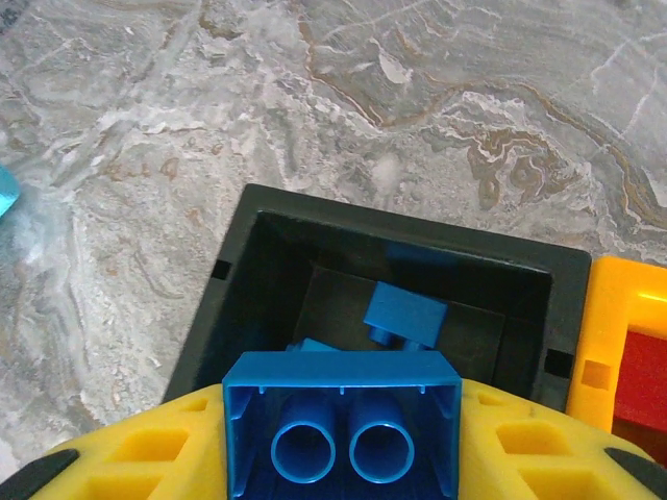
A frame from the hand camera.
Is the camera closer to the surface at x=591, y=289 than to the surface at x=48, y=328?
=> yes
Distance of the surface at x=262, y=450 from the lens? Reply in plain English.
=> I'd say 3.0 inches.
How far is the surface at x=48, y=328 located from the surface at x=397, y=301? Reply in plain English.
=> Approximately 8.7 inches.
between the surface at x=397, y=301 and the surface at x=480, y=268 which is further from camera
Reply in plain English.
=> the surface at x=397, y=301
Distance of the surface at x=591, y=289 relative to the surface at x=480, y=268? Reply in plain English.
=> Just about 1.3 inches.
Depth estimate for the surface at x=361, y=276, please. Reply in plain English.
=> 8.3 inches, roughly.
